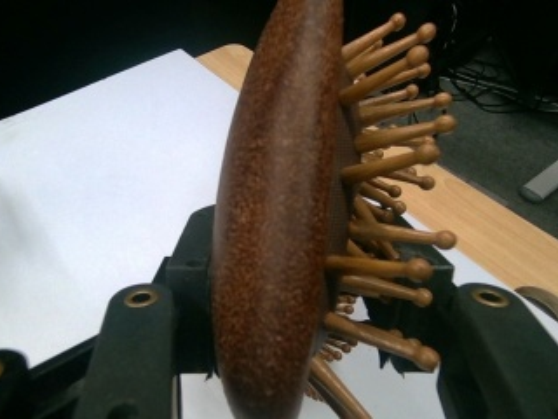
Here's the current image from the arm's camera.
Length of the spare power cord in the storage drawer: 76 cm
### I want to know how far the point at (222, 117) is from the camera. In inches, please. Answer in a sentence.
In camera coordinates, the point at (222, 117) has a depth of 18.1 inches.

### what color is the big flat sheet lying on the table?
The sheet is white.

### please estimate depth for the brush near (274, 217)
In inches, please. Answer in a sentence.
The brush near (274, 217) lies at roughly 2.4 inches from the camera.

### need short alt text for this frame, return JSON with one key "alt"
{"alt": "A brown hairbrush with wooden ball-tipped bristles between dark gripper jaws above a table"}

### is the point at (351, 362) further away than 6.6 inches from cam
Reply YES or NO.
YES

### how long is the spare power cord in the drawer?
The spare power cord is 76 cm long.

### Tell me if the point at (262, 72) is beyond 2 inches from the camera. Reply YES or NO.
YES

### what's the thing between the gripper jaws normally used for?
brushing hair

